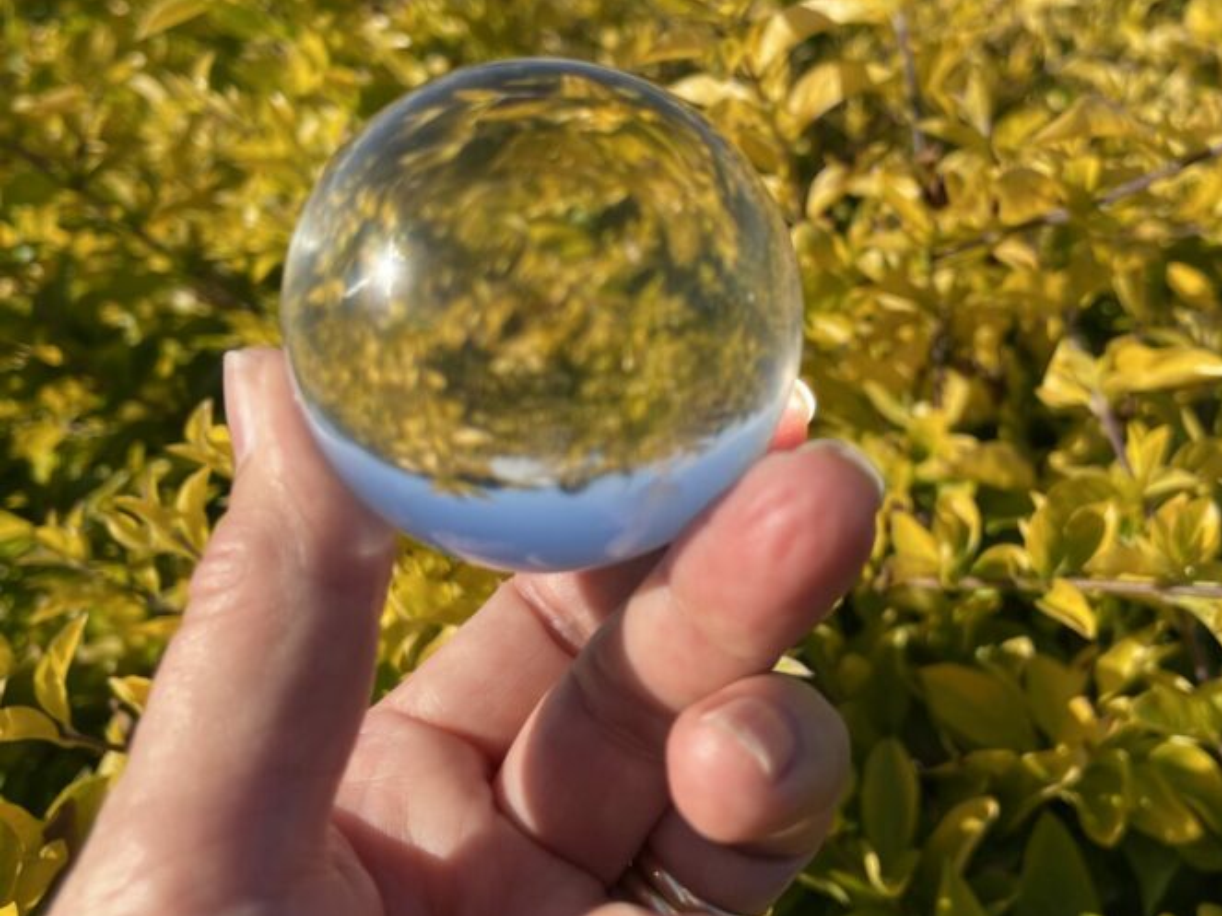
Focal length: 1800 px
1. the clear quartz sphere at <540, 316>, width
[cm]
5.0 cm
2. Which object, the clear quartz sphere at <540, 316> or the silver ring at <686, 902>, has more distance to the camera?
The silver ring
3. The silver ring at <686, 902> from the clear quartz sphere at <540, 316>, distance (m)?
0.086 m
